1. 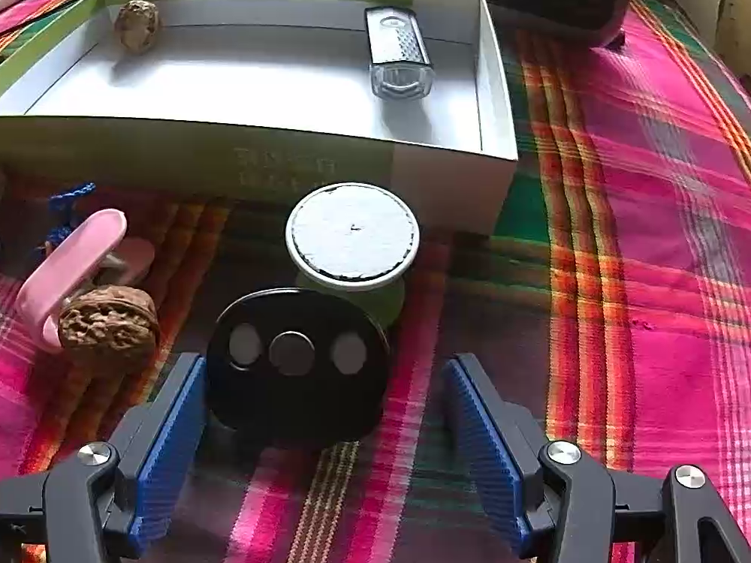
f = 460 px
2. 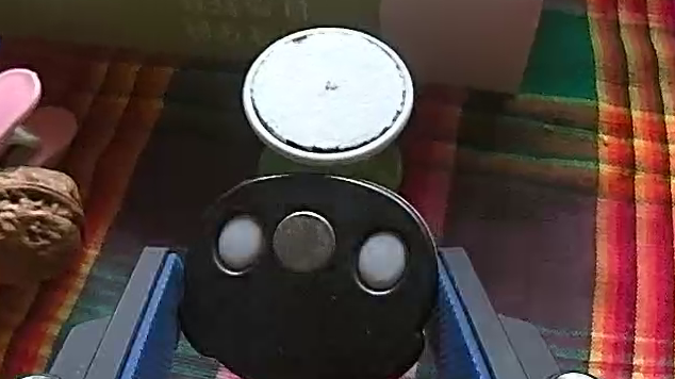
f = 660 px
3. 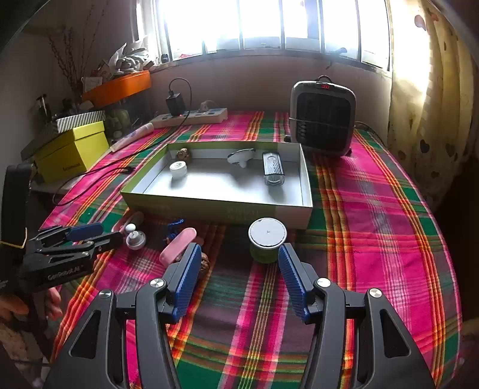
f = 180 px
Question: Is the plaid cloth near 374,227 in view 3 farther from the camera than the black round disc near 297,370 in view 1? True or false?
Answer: true

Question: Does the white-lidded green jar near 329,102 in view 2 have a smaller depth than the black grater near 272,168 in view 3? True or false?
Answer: true

